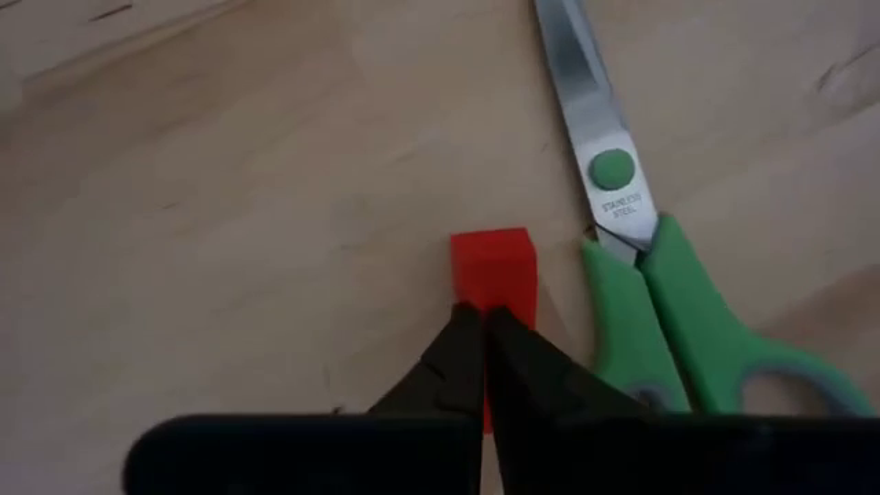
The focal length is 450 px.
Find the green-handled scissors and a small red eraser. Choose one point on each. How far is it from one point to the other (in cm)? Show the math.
Green-handled scissors: pixel (646, 289), depth ≈ 11.0 cm
Small red eraser: pixel (492, 261), depth ≈ 9.9 cm
Offset across the image ≈ 4.0 cm
Depth offset = 11.0 - 9.9 = 1.1 cm
Straight-line distance = √(offset across the image² + depth offset²) = √(4.0² + 1.1²) = 4.1 cm
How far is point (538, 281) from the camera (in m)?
0.11
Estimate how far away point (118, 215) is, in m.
0.10
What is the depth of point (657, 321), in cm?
11.1
